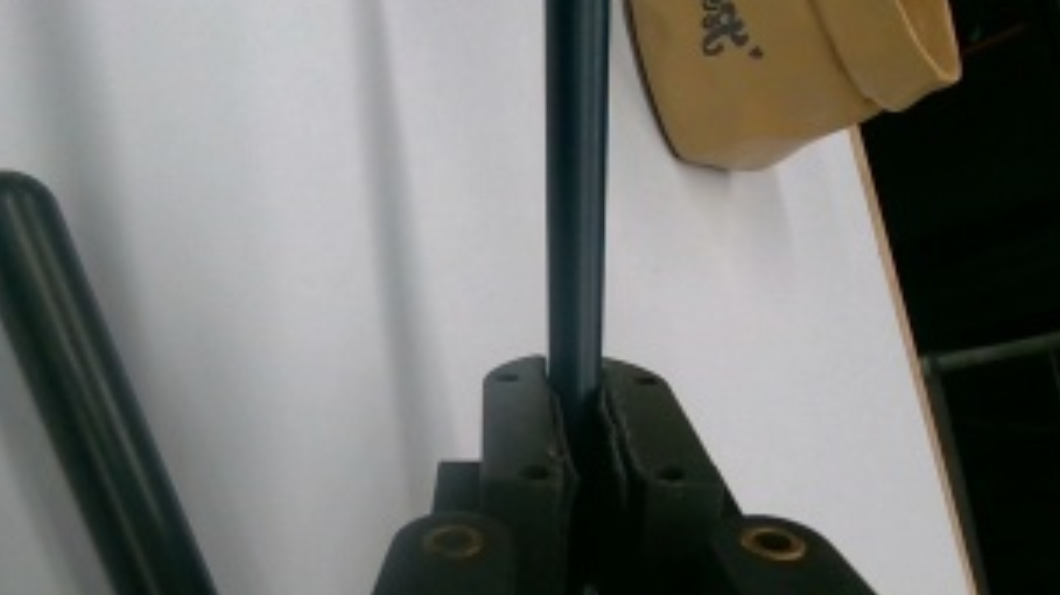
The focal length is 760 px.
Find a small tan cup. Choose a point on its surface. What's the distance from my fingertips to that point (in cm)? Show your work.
Where the fingertips would meet: pixel (563, 439), depth ≈ 11.2 cm
Small tan cup: pixel (778, 54), depth ≈ 21.9 cm
Forward = object depth - fingertip depth = 21.9 - 11.2 = 10.7 cm
Right of the fingertips ≈ 7.1 cm
Down from the fingertips ≈ -10.5 cm
Distance = √(forward² + right² + down²) = √(10.7² + 7.1² + (-10.5)²) = 16.6 cm
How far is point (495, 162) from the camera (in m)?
0.189
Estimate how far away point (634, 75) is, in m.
0.248
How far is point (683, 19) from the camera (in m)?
0.233
